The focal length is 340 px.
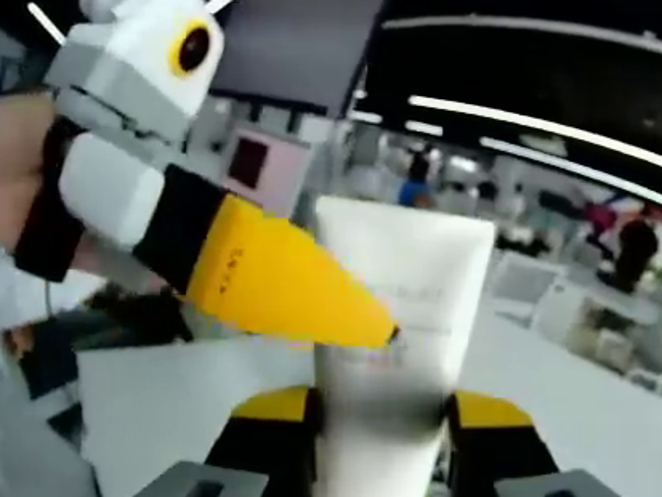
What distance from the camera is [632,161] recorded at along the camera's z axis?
3.22 meters

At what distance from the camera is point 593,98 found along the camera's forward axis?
9.172ft

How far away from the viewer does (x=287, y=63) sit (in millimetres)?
616

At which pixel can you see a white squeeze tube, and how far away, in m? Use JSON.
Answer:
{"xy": [390, 363], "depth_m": 0.100}

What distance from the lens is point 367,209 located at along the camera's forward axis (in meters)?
0.10

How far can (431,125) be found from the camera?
15.981 ft

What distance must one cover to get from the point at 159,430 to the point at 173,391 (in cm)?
8.2

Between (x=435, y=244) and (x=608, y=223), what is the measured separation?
5.11 metres

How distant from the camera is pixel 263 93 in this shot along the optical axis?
0.66 metres

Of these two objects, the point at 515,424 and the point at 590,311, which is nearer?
the point at 515,424

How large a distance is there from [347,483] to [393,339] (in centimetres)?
6.4

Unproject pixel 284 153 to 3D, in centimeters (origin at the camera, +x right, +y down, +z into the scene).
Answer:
(-10.7, -20.9, 73.3)

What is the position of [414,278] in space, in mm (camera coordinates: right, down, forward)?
(25, 9, 99)

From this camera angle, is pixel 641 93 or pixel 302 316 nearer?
pixel 302 316

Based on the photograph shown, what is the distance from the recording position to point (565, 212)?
395.2 centimetres

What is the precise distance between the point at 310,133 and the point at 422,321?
14.574 feet

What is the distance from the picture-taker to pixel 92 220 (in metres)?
0.09

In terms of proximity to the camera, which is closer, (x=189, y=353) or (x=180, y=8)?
(x=180, y=8)
